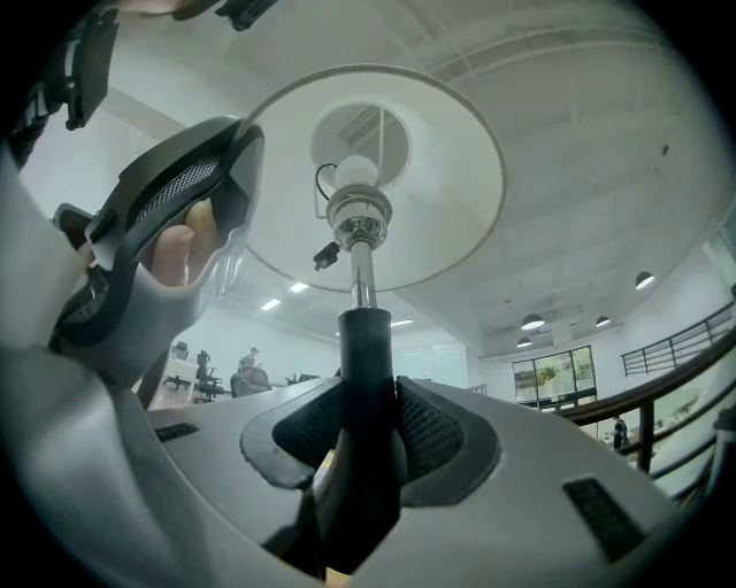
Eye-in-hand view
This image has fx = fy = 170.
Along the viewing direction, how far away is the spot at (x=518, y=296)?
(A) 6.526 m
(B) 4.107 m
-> (B) 4.107 m
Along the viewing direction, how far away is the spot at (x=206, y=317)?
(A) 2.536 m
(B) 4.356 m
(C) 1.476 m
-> (B) 4.356 m
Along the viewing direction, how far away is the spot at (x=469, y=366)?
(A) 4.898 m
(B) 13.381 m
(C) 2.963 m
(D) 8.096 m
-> (A) 4.898 m
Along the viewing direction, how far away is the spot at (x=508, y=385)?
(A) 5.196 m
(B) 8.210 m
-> (A) 5.196 m
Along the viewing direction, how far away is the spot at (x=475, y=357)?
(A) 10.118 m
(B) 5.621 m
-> (B) 5.621 m
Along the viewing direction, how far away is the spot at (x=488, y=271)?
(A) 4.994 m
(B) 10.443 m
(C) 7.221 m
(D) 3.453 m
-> (D) 3.453 m
